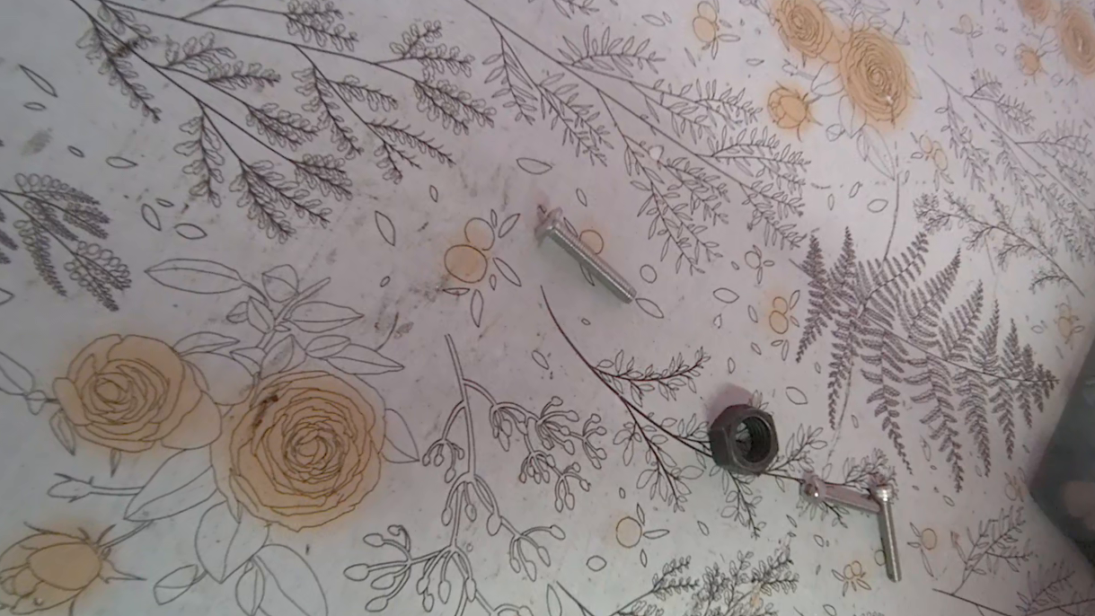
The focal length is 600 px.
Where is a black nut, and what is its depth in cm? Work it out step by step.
Pixel: (739, 435)
Edge pixels: (709, 439), (777, 439)
Size in the image = 777 - 709 = 68 px
Actual size ≈ 2.4 cm
Depth = focal length · actual size / size in the image = 600 · 2.4 / 68 = 21.2 cm
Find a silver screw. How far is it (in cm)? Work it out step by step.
Pixel: (554, 230)
Edge pixels: (540, 217), (617, 297)
Size in the image = √((617 - 540)² + (297 - 217)²) = 111 px
Actual size ≈ 3.5 cm
Depth = focal length · actual size / size in the image = 600 · 3.5 / 111 = 18.9 cm
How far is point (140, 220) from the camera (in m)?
0.152
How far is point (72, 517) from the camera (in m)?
0.139
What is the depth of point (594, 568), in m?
0.187
